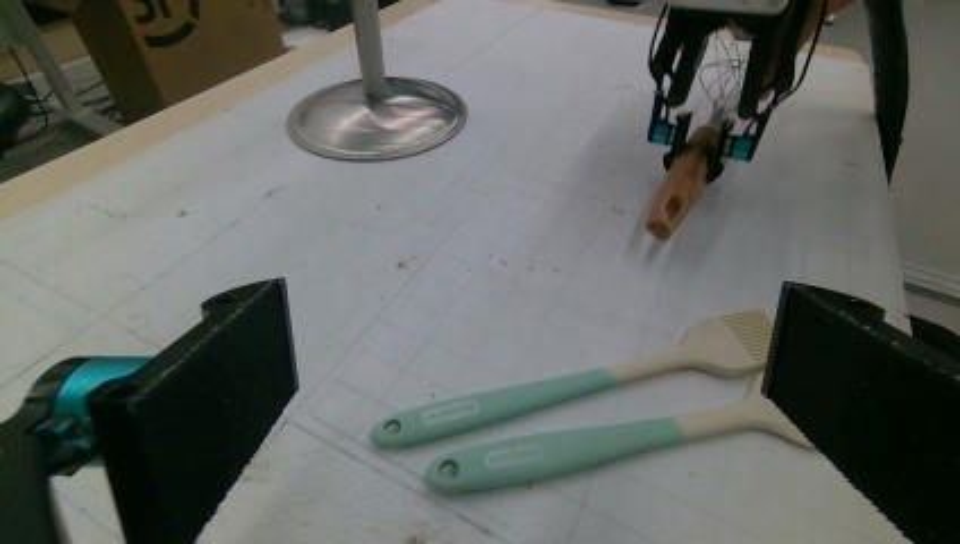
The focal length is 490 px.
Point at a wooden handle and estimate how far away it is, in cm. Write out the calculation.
Pixel: (682, 189)
Endpoints: (667, 173), (700, 189)
Apparent span = √((700 − 667)² + (189 − 173)²) = 37 px
Actual span ≈ 2.4 cm
Depth = focal length × actual span / apparent span = 490 × 2.4 / 37 = 31.8 cm
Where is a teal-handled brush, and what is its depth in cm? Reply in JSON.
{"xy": [725, 345], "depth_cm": 24.0}
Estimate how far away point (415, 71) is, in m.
0.483
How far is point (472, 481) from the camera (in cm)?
19.0
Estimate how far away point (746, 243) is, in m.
0.301
